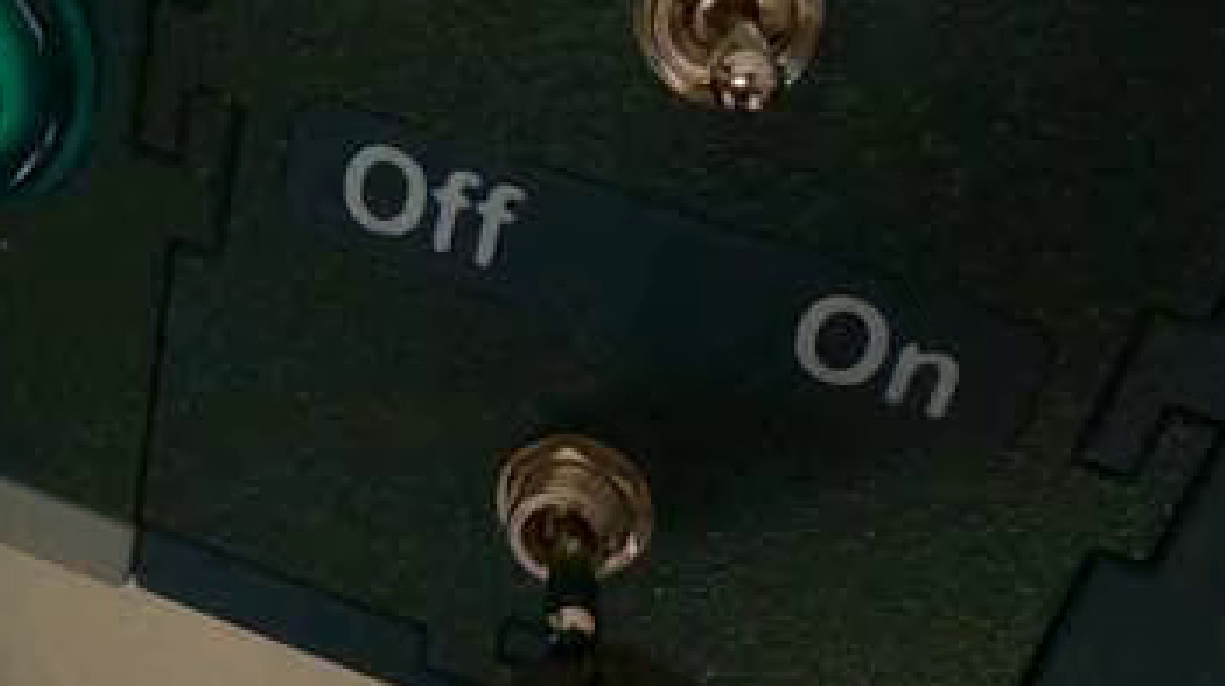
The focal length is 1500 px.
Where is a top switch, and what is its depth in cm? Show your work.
Location: (733, 8)
Opposite edges: (631, 12), (824, 12)
Size in the image = 824 - 631 = 193 px
Physical size: about 1.6 cm
Depth = focal length * physical size / size in the image = 1500 * 1.6 / 193 = 12.4 cm
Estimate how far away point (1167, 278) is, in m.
0.127
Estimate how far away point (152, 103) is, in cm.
14.9
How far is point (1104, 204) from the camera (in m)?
0.126
